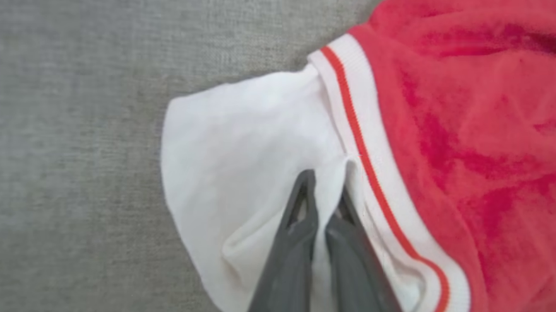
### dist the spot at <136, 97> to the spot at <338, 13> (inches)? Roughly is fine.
Close to 3 inches.

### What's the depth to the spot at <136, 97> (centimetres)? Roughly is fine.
11 centimetres, roughly.

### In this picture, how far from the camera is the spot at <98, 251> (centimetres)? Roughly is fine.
11 centimetres.

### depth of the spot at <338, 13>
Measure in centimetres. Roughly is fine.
12 centimetres from the camera.

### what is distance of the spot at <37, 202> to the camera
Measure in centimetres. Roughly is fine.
I'd say 10 centimetres.

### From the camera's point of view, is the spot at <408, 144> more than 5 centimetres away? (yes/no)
yes

